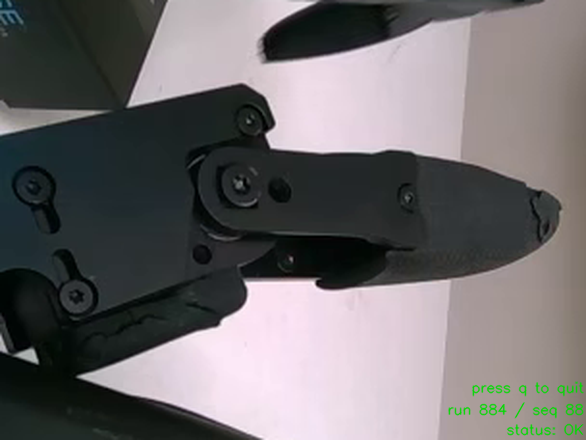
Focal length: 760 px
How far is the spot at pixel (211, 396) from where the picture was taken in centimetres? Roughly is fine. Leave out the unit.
37
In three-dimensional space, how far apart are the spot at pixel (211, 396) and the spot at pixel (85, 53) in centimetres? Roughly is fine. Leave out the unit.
20
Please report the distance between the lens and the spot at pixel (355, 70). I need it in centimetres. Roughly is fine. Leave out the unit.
57
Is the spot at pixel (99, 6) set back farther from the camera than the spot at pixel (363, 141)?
No
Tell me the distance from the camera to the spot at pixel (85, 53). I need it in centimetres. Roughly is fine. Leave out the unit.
22
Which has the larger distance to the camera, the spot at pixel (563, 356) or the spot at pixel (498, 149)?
spot at pixel (498, 149)
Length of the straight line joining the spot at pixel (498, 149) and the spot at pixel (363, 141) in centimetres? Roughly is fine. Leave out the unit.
33
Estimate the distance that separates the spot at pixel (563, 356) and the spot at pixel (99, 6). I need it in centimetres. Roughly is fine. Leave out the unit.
64
